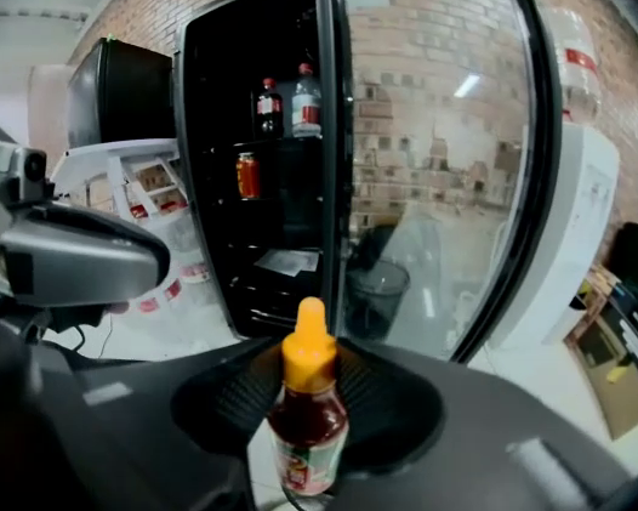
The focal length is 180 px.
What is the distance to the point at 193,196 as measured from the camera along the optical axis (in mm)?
381

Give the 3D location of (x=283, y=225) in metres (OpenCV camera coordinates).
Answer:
(-0.142, -0.122, 0.715)

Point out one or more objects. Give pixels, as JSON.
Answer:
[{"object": "small sauce bottle", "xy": [308, 416]}]

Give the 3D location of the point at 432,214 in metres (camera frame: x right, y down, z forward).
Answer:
(0.462, -0.166, 0.677)

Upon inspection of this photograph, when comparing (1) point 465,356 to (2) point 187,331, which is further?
(2) point 187,331

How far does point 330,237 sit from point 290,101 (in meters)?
0.55

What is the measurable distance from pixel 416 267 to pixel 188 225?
2.742 feet

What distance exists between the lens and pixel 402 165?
2.022ft

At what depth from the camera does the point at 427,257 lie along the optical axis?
543mm

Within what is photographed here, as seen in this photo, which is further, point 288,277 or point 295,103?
point 288,277

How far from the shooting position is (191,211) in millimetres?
401

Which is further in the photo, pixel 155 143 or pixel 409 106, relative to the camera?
pixel 409 106

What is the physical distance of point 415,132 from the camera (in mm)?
552

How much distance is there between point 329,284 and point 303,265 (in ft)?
1.07

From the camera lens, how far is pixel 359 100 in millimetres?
527

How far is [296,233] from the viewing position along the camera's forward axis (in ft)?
2.37

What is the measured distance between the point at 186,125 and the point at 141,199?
11.61 inches

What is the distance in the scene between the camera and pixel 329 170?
253mm
